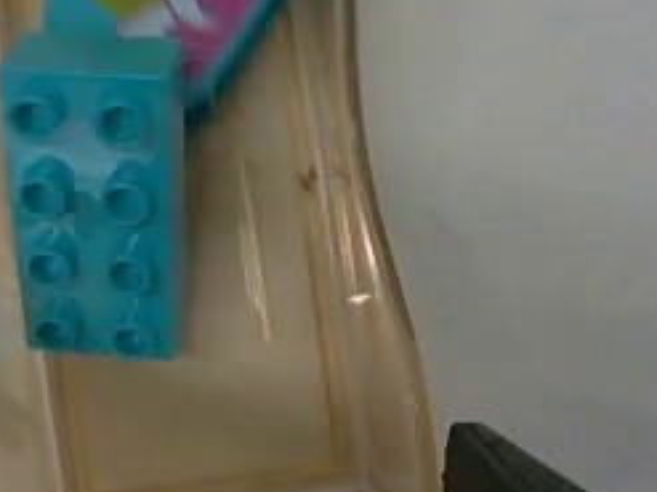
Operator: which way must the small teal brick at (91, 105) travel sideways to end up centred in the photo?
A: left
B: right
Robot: B
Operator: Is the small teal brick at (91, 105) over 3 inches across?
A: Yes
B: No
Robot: B
